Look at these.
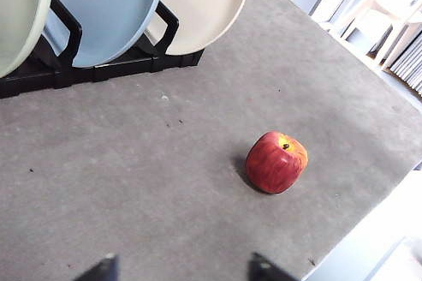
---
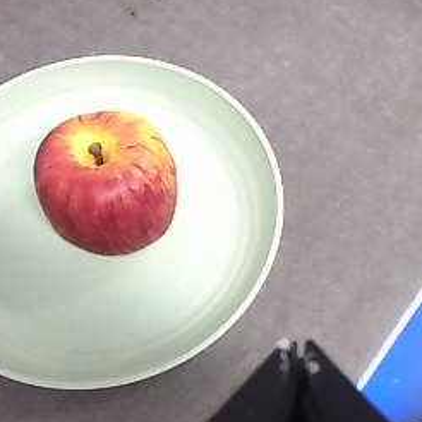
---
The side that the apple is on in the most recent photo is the left.
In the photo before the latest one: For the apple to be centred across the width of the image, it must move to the left.
